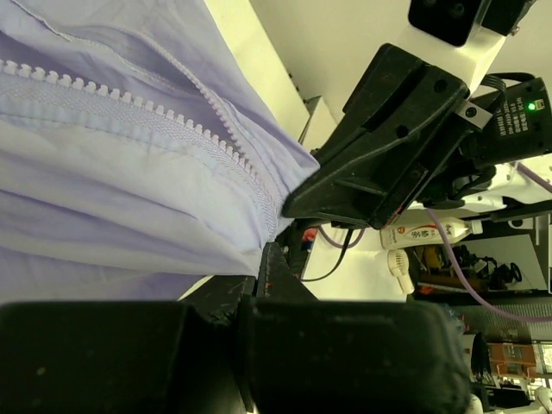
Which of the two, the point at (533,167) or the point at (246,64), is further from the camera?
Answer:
I think the point at (246,64).
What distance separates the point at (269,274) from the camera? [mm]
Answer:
Roughly 102 mm.
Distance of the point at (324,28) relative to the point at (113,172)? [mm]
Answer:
Around 616 mm, point to point.
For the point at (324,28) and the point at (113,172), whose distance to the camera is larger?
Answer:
The point at (324,28) is farther.
